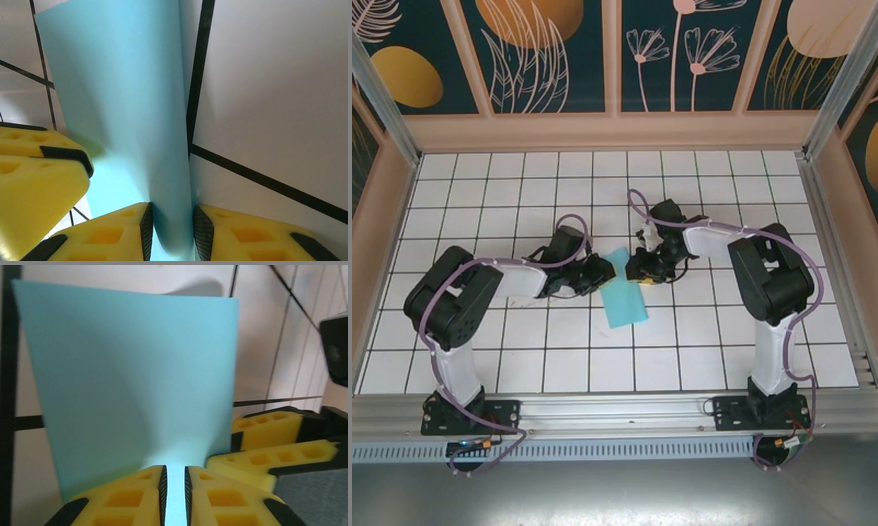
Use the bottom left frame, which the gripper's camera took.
Prompt: Depth of the paper plane at column 136, row 374 from the viewer? Answer in a sentence.
Response: I'd say 0.084 m.

Prompt: Give me the in-plane correction for aiming the gripper at the paper plane at column 136, row 374. Answer in a sentence.
Response: Go 0.016 m left and 0.043 m up.

